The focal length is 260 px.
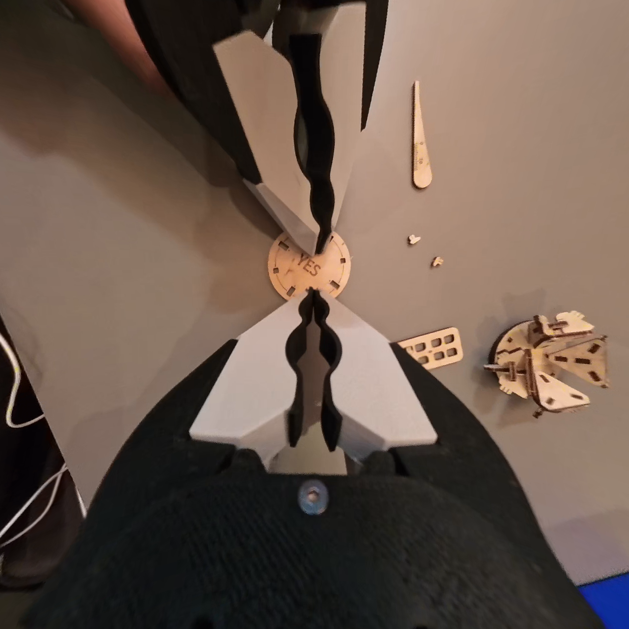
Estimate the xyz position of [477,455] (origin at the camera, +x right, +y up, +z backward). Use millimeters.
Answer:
(37, -32, -60)

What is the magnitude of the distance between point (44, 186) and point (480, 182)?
267 mm

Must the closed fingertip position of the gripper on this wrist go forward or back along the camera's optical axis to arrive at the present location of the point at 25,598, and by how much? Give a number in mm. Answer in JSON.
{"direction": "forward", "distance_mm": 100}

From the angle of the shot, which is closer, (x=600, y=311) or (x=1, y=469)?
(x=1, y=469)

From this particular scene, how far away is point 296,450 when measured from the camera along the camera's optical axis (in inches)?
7.47

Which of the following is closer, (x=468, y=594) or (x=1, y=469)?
(x=468, y=594)

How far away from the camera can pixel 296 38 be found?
0.10 meters

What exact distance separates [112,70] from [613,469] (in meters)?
0.44

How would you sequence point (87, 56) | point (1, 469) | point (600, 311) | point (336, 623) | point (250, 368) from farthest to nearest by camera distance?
point (600, 311), point (1, 469), point (87, 56), point (250, 368), point (336, 623)

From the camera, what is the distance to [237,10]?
0.241ft

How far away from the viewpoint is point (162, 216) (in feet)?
0.53

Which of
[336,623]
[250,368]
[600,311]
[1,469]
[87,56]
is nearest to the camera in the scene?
[336,623]

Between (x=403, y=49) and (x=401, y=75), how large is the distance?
14 millimetres

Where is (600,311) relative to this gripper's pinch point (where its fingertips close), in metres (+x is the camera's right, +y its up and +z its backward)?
(0.205, -0.012, -0.036)

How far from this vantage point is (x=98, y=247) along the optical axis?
161 millimetres

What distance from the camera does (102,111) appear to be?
151mm

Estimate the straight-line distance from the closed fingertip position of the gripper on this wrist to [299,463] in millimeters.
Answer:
129

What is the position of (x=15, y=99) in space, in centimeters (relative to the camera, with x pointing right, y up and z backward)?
(-16.6, 12.0, -14.7)

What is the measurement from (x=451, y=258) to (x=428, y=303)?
0.03m

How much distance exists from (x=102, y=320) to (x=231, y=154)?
0.468 feet

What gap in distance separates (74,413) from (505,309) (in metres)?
0.30

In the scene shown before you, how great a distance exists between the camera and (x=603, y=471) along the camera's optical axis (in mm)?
209

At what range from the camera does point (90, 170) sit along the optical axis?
15.5cm

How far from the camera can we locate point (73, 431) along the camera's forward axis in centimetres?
17.7

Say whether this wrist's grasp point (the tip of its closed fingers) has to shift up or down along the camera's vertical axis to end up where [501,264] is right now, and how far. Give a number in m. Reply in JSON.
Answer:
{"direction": "up", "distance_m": 0.019}

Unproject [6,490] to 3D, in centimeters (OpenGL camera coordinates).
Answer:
(-20.0, -11.4, -17.2)

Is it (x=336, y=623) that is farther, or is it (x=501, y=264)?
(x=501, y=264)
